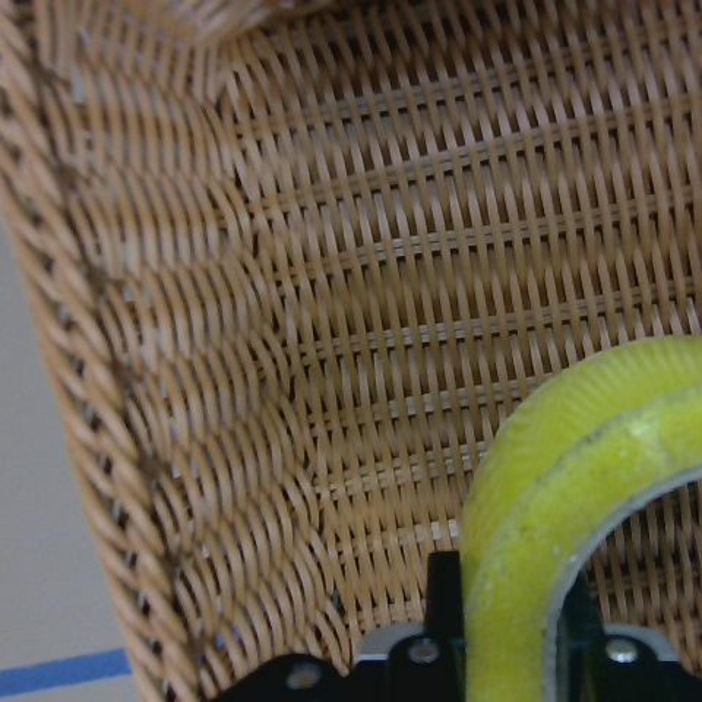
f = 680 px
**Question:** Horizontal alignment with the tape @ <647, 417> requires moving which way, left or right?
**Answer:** right

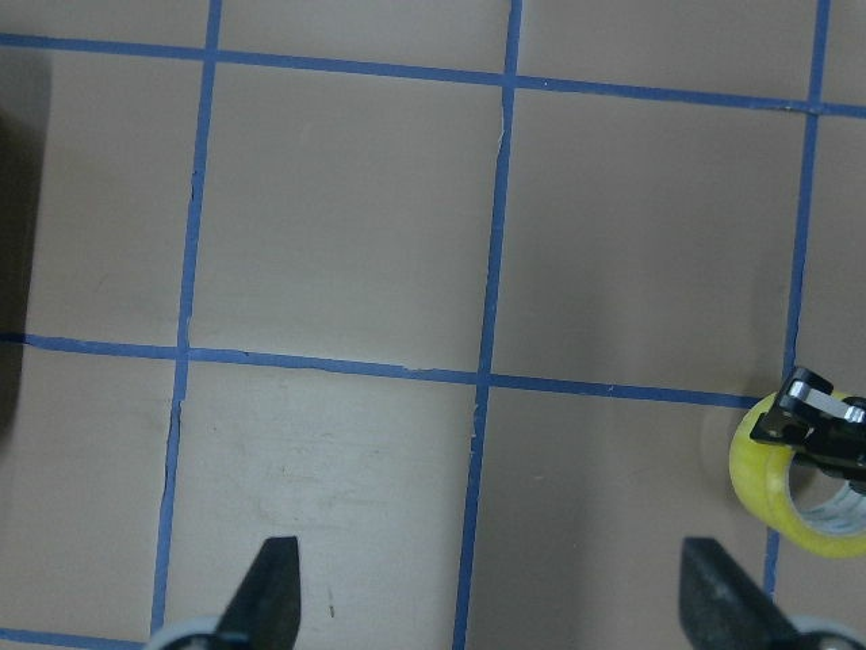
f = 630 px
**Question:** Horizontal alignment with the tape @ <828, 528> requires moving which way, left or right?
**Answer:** right

